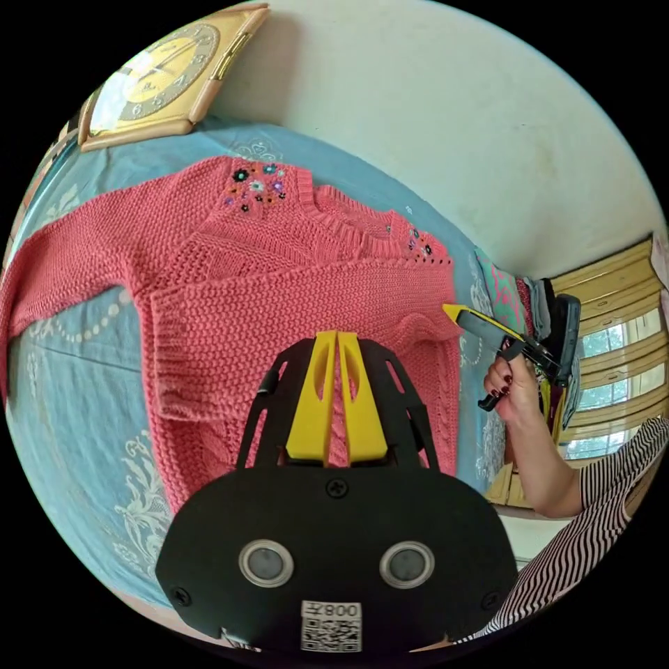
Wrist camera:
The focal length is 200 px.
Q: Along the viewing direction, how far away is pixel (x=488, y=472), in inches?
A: 15.8
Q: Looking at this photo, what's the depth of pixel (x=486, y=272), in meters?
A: 0.610
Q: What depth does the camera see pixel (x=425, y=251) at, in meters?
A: 0.371
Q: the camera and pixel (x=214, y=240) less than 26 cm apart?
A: Yes
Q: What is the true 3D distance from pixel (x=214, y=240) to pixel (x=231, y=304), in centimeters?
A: 8.0
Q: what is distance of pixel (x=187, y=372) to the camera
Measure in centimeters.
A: 13.8
